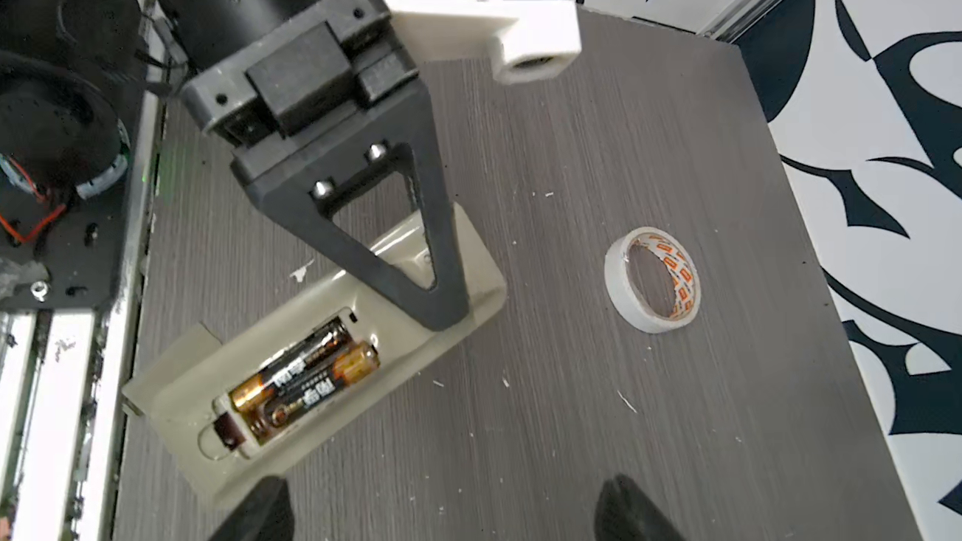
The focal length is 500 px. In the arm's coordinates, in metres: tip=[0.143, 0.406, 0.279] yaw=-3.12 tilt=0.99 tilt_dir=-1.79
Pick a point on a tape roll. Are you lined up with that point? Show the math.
Tape roll: pixel (645, 238)
Going straight down, the gripper lands at: (300, 499)
Gap right in the image ~ 0.299 m
Gap up in the image ~ 0.209 m
Image right, in the arm's axes = (cos(yaw), sin(yaw)) = (cos(-3.12), sin(-3.12)) = (-1.000, -0.022)
Image up, in the arm's axes = (-sin(yaw), cos(yaw)) = (0.022, -1.000)
Move = gap right * image right + gap up * image up = 0.299 * (-1.000, -0.022) + 0.209 * (0.022, -1.000) = (-0.294, -0.216) m
Goal = tip + move = (0.143, 0.406) + (-0.294, -0.216) = (-0.151, 0.190) m
Length of the move = sqrt((-0.294)**2 + (-0.216)**2) = 0.365 m
Lined up (within 0.02 m)? 0.365 >= 0.02, so no
